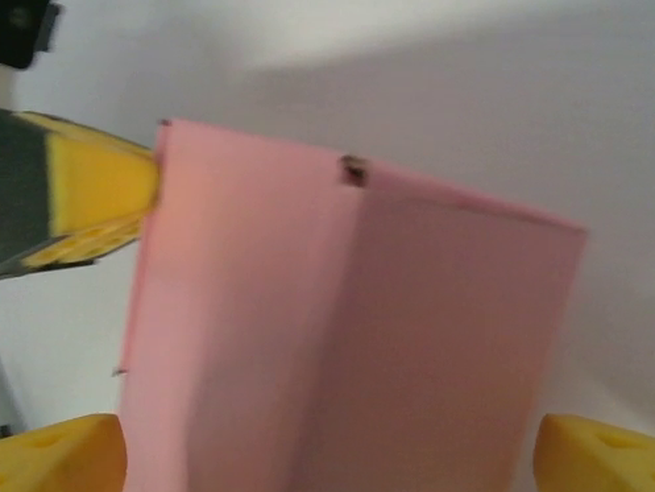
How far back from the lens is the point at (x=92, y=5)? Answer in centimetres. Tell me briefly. The range from the camera to the point at (x=92, y=5) is 38.0 centimetres.
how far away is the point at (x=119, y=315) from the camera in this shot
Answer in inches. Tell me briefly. Measured from the camera, the point at (x=119, y=315) is 11.8 inches away.
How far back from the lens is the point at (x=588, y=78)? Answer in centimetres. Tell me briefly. Looking through the camera, the point at (x=588, y=78) is about 11.0 centimetres away.
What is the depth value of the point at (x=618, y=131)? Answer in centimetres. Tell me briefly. The point at (x=618, y=131) lies at roughly 10.5 centimetres from the camera.
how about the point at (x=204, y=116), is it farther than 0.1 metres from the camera yes
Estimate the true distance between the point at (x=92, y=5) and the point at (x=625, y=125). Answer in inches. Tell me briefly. Measured in 3D, the distance from the point at (x=92, y=5) to the point at (x=625, y=125) is 15.5 inches.
